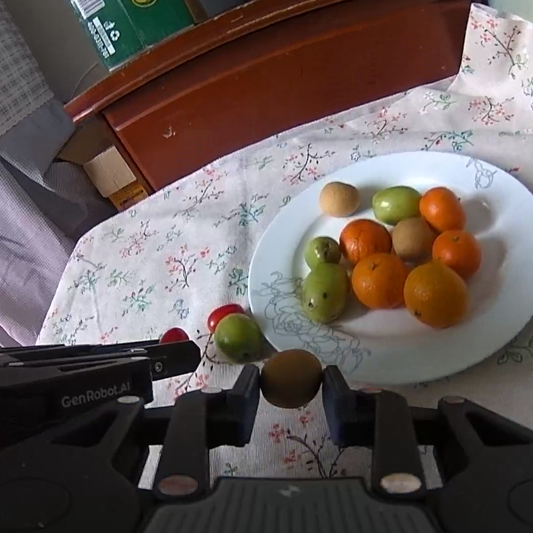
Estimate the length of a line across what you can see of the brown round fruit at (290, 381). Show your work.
Actual size ≈ 2.4 cm
Endpoints: (287, 408), (294, 349)
Apparent size = √((294 - 287)² + (408 - 349)²) = 59 px
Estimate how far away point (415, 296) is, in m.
0.186
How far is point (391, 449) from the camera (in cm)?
6.9
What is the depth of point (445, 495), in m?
0.052
